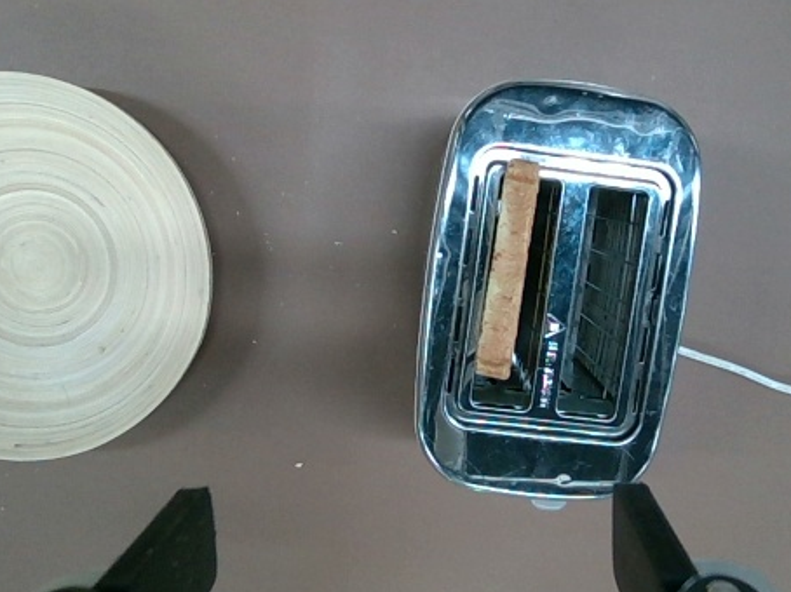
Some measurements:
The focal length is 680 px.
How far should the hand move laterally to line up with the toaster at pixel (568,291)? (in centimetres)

right by 7.8

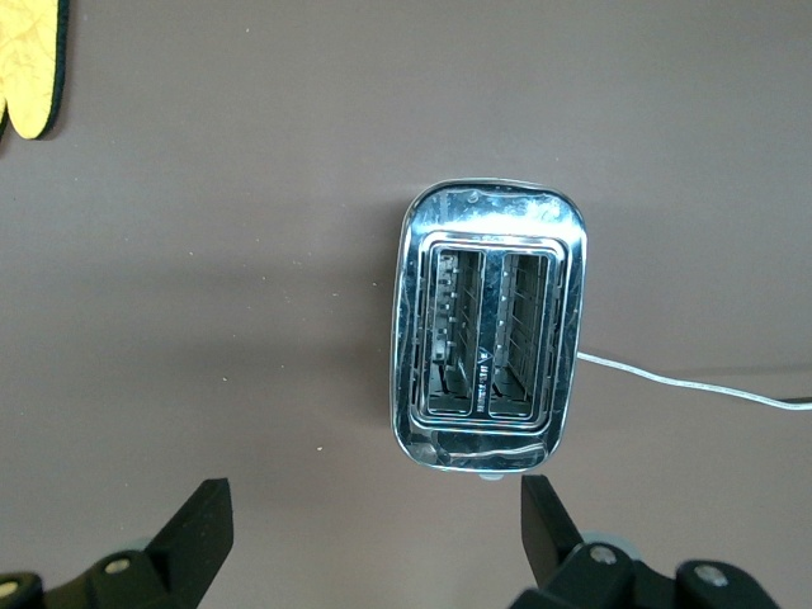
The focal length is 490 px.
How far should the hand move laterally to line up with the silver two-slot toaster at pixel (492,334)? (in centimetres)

right by 8.3

